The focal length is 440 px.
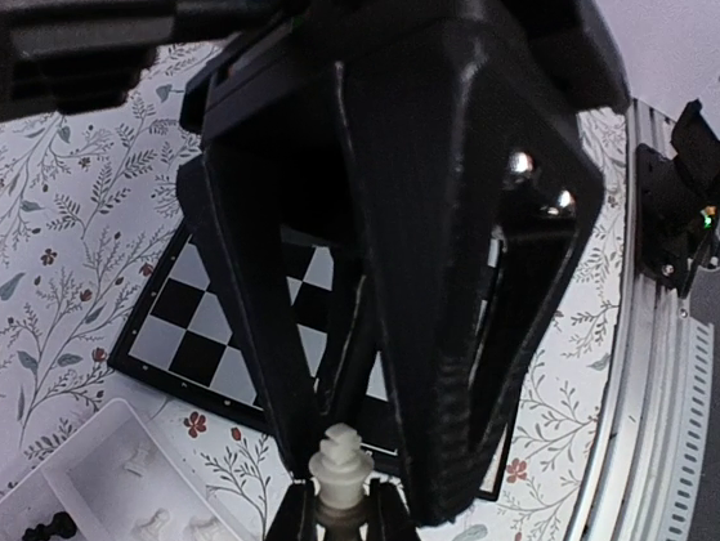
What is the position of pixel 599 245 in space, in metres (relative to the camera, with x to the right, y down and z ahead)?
(0.233, -0.025, 0.385)

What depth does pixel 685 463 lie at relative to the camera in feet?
0.94

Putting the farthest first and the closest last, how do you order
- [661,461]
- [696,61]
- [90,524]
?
[696,61] → [661,461] → [90,524]

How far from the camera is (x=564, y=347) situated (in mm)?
330

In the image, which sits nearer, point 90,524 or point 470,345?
point 470,345

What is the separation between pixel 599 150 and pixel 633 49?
0.18 meters

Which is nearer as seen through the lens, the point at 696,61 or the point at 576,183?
the point at 576,183

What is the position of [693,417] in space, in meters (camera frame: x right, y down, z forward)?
(0.307, 0.132, 0.308)

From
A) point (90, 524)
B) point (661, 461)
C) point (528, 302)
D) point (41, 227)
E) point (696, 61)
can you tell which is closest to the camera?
point (528, 302)

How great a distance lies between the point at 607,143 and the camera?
0.46 meters

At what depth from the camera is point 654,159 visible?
0.45 metres

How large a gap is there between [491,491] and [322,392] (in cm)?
21.1

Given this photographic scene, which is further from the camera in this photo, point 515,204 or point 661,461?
point 661,461

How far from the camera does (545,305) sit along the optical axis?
0.272 feet

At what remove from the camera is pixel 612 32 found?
464 millimetres

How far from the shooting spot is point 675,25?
41.3cm

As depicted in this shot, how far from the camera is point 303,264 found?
31.9 cm

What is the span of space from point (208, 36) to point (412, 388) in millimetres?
69

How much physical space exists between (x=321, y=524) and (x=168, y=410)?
23.8 cm

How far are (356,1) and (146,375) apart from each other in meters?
0.28

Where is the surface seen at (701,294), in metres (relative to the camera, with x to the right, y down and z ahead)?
(0.365, 0.023, 0.372)

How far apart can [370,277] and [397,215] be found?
11mm

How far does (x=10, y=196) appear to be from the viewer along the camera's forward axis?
0.34m
